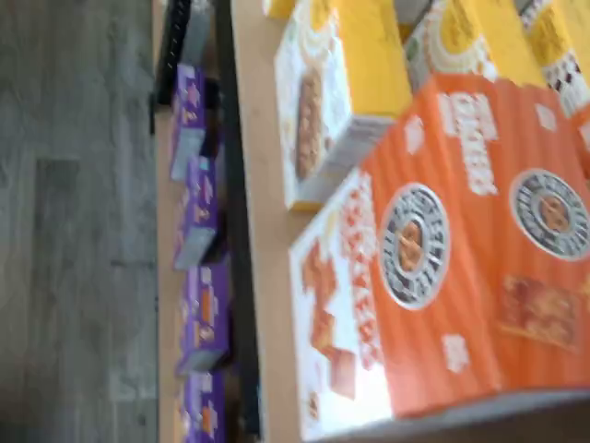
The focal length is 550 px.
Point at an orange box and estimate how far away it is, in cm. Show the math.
Position in the image: (454, 237)
Edge pixels: (429, 81), (451, 406)
Span in pixels = sqrt((451 - 429)**2 + (406 - 81)**2) = 326 px
Actual span ~ 13.9 cm
Depth = focal length * actual span / span in pixels = 550 * 13.9 / 326 = 23.5 cm
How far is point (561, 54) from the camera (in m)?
0.334
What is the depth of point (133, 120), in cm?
128.0
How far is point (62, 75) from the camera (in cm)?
127.0
